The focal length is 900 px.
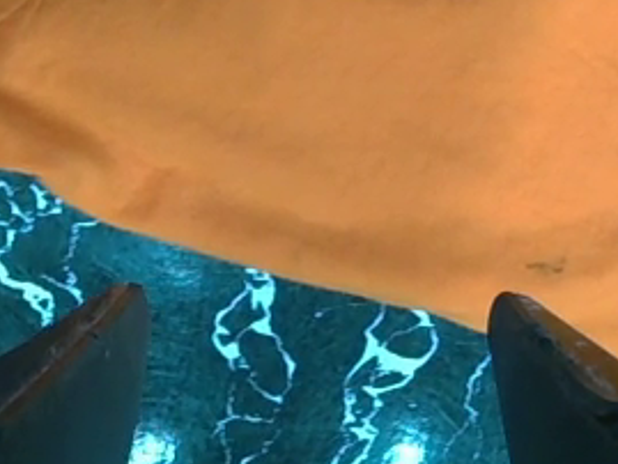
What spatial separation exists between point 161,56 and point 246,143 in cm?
3.3

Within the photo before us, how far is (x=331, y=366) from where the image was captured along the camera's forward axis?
0.946 ft

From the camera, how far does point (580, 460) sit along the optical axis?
0.103m

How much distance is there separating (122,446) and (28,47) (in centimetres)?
11.1

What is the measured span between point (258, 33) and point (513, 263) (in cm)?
10.9

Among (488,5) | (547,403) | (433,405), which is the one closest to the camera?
(547,403)

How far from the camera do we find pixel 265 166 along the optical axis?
0.244 m

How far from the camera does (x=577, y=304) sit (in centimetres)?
29.2

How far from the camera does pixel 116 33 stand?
21.7 centimetres

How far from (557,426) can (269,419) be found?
0.616 feet

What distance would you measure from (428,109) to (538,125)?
0.119ft

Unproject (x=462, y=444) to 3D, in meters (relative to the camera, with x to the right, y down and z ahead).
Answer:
(0.055, 0.075, 0.321)

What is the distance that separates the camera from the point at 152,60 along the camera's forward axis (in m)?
0.222

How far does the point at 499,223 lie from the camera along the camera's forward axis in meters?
0.271

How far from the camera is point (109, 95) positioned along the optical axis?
0.223 meters

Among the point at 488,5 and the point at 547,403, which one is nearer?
the point at 547,403

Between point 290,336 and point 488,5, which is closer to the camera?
point 488,5

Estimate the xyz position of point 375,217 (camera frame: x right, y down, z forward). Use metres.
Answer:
(0.019, -0.005, 0.260)

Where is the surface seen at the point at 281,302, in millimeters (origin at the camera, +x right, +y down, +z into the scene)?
(-8, 21, 272)

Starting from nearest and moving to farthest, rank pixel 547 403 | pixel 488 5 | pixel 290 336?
pixel 547 403 → pixel 488 5 → pixel 290 336

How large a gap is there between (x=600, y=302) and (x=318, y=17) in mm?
139

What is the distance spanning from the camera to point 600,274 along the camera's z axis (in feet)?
0.950
